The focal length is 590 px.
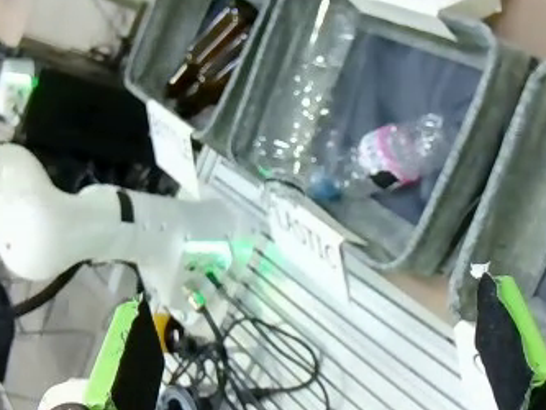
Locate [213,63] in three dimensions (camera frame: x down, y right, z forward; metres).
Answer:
(-0.189, -0.080, 0.782)

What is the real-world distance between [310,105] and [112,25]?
104.18 inches

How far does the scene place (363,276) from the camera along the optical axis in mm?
784

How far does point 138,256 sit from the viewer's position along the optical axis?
919 millimetres

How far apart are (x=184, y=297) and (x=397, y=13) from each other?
0.633 metres

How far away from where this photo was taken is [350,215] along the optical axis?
2.043ft

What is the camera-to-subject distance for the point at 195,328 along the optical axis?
1004mm

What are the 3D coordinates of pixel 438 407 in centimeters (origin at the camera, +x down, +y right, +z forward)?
(24.9, 19.9, 68.4)

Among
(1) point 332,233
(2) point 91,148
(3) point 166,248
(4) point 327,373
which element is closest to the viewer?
(1) point 332,233

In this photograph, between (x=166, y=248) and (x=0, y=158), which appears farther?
(x=166, y=248)

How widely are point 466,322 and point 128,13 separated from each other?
2.953 meters

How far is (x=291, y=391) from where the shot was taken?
852mm

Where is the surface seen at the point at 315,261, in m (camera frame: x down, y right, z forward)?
(0.056, 0.042, 0.589)

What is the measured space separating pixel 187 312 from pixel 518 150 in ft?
2.339

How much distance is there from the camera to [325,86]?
0.677 meters

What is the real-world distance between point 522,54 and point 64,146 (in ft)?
5.624

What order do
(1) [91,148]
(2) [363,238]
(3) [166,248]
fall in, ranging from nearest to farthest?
(2) [363,238] → (3) [166,248] → (1) [91,148]

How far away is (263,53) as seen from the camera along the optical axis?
0.649 meters

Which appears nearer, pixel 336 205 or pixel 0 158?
pixel 336 205

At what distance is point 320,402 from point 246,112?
419 millimetres

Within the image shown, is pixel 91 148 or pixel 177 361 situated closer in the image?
pixel 177 361

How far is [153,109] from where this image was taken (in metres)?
0.802

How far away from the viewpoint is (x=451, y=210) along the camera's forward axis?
0.482 metres
